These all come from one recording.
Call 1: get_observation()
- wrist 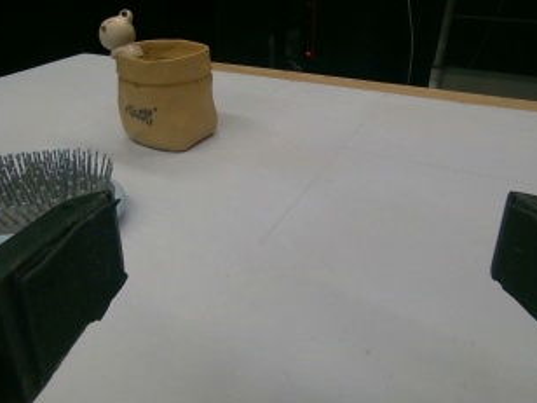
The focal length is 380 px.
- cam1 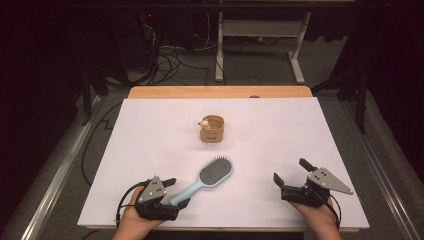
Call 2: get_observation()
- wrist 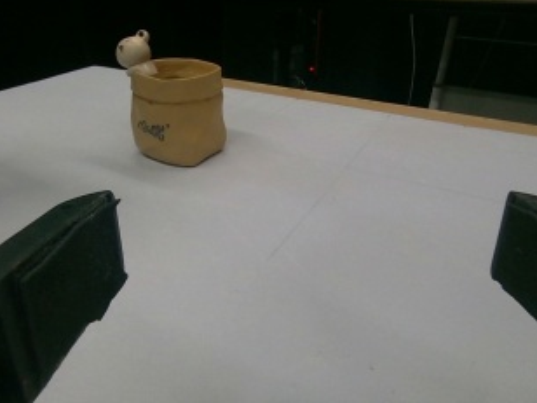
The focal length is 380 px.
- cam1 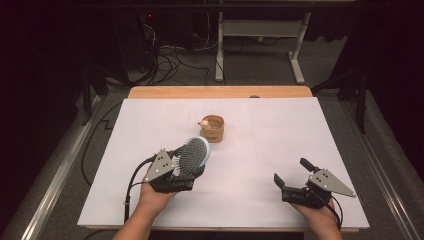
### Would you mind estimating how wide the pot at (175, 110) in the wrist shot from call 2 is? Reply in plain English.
The estimated width of the pot at (175, 110) in the wrist shot from call 2 is 7.8 centimetres.

